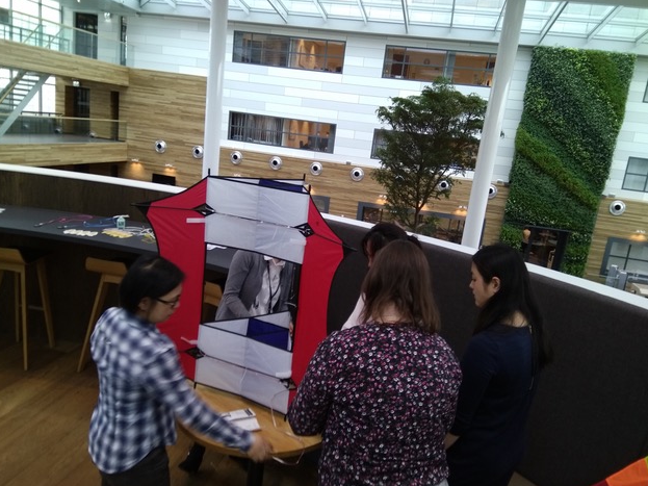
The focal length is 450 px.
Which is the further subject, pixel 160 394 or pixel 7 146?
pixel 7 146

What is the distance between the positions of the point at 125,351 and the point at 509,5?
207 inches

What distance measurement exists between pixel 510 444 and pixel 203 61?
15022 millimetres

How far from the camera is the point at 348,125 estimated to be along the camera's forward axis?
1392cm

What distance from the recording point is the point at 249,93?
1434 cm

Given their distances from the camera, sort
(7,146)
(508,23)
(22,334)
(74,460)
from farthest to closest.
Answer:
1. (7,146)
2. (508,23)
3. (22,334)
4. (74,460)

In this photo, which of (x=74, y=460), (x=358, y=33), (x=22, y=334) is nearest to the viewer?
(x=74, y=460)

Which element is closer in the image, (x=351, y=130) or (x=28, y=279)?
(x=28, y=279)

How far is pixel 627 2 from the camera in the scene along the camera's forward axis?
567 centimetres

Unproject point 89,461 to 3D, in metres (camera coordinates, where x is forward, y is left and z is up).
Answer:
(2.33, 1.22, -1.14)

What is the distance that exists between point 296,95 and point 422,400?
14.1 metres

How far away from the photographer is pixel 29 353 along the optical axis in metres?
3.35

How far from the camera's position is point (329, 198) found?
14064 mm

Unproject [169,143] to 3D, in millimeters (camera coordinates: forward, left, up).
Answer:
(14705, 5076, 3269)

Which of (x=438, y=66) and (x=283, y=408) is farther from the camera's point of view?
(x=438, y=66)

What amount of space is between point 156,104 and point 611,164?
46.0ft

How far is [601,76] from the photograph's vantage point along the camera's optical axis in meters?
12.6

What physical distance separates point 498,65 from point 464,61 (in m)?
9.28

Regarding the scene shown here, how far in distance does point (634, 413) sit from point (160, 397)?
1729 mm

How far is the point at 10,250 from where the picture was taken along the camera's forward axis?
9.85 feet

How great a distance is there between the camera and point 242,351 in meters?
1.69

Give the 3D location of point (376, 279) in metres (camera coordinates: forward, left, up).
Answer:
(1.12, -0.13, -0.09)

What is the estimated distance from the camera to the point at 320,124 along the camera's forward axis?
14.1 meters
